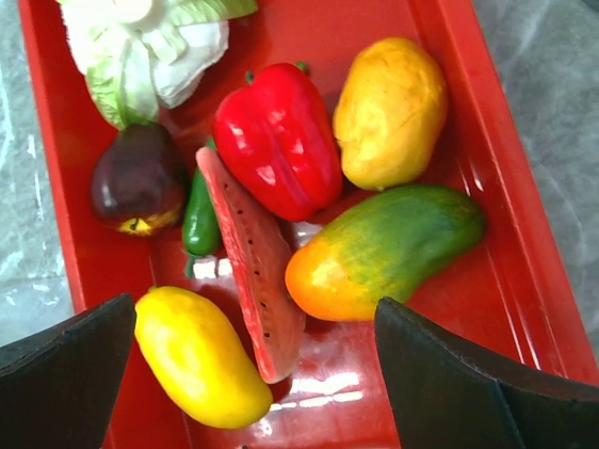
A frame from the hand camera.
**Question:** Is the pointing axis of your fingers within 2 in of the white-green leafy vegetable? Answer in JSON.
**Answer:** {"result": false}

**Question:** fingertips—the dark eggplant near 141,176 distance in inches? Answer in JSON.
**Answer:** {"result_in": 7.1}

